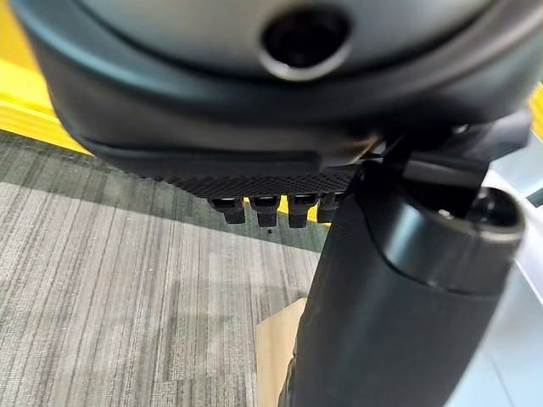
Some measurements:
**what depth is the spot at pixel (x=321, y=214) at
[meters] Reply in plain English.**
From the lens, the spot at pixel (x=321, y=214) is about 0.138m away.

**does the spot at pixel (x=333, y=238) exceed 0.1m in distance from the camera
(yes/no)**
No

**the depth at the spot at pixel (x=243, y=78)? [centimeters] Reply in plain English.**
The spot at pixel (x=243, y=78) lies at roughly 4.9cm from the camera.

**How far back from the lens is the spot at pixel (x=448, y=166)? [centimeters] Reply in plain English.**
The depth of the spot at pixel (x=448, y=166) is 5.9cm.

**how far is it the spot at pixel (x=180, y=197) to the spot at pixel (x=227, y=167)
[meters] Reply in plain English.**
Between the spot at pixel (x=180, y=197) and the spot at pixel (x=227, y=167), the distance is 0.608m.

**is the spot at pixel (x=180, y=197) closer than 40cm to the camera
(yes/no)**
No

